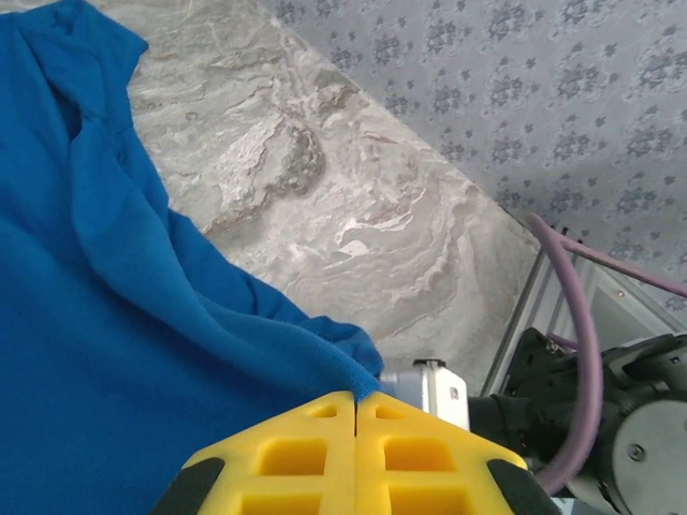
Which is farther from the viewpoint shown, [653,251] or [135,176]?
[653,251]

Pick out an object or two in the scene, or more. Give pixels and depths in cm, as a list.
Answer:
- shirt (86, 354): 27.4 cm

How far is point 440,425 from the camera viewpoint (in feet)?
0.24

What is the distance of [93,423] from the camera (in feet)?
0.84

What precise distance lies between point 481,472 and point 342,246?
1.339 ft

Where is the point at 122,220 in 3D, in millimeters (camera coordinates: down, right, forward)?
(-30, -182, 337)

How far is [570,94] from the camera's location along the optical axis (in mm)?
528

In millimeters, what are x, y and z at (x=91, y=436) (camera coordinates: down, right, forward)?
(108, -156, 254)

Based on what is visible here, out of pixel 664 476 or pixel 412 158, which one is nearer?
pixel 664 476

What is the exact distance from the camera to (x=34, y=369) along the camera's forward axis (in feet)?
0.87

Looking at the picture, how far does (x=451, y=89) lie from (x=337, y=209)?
0.904 feet

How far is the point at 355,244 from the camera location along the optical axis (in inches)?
18.63

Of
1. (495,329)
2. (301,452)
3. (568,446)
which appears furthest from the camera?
(495,329)

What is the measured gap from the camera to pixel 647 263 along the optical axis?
607 millimetres

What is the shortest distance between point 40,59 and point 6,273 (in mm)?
233

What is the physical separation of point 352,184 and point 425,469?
45.9 cm

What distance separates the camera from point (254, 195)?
0.45 metres

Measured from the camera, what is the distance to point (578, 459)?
190 mm
